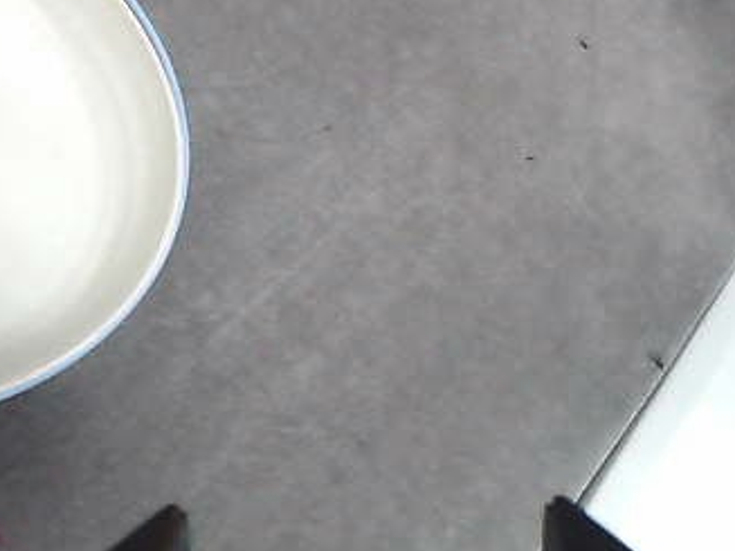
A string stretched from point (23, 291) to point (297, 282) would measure 0.106 m.
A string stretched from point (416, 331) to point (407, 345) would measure 0.008 m.
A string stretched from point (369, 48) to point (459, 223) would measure 0.086 m.
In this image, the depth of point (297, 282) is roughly 0.386 m.
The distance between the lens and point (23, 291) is 0.315 m.
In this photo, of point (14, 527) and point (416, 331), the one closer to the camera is point (14, 527).
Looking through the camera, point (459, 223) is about 0.429 m away.
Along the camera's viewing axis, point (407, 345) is 0.397 m out.
